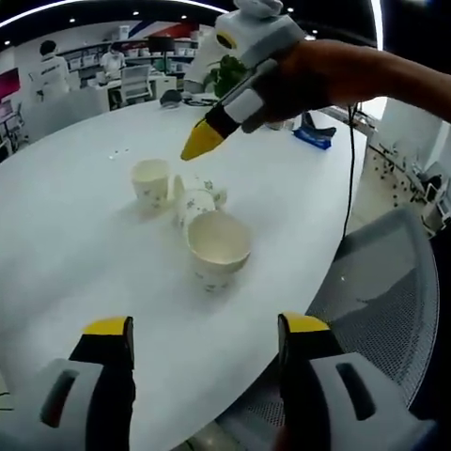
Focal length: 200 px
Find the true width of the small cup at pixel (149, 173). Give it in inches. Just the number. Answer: 2.3
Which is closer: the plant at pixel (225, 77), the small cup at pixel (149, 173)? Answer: small cup
